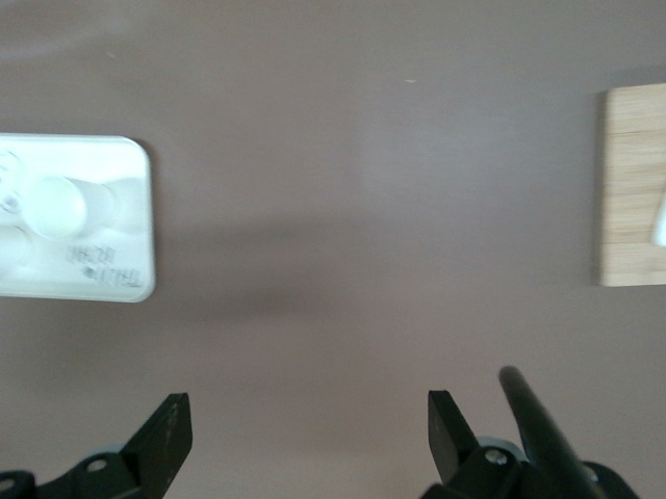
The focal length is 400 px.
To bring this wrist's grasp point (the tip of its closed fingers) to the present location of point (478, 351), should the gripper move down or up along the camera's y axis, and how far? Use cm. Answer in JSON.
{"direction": "down", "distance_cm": 7.6}

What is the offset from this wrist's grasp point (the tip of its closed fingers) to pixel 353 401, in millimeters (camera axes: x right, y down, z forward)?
(36, 152, 400)

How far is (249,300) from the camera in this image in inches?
21.72

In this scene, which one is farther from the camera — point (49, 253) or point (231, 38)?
point (49, 253)

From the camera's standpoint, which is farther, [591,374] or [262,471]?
[262,471]

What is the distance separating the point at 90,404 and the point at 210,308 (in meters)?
0.25

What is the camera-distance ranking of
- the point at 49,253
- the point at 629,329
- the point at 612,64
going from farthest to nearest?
1. the point at 49,253
2. the point at 629,329
3. the point at 612,64

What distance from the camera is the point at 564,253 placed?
0.51 metres

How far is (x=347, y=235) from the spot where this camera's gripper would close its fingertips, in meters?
0.37

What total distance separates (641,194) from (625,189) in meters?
0.02

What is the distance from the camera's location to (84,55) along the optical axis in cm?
51.6

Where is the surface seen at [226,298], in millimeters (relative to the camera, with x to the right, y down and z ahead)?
(-150, 66, 554)

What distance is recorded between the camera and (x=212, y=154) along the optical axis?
0.52 meters

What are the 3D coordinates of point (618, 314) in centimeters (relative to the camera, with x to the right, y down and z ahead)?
(36.8, 8.2, 51.8)

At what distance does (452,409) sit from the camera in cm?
13.1

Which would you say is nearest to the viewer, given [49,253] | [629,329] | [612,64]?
[612,64]

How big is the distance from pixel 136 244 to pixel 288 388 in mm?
289

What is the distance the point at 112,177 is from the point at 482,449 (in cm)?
56.6

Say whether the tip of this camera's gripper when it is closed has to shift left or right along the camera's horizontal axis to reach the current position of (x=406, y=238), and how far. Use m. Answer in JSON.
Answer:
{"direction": "right", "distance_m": 0.102}

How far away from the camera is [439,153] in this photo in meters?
0.50

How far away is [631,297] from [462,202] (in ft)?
0.82

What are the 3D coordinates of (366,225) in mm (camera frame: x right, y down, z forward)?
(41, -34, 524)

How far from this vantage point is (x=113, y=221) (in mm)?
545

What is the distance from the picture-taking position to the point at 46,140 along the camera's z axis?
1.750 feet

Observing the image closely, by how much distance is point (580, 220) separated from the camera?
1.651 feet

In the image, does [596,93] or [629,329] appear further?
[629,329]

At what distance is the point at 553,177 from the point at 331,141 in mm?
280
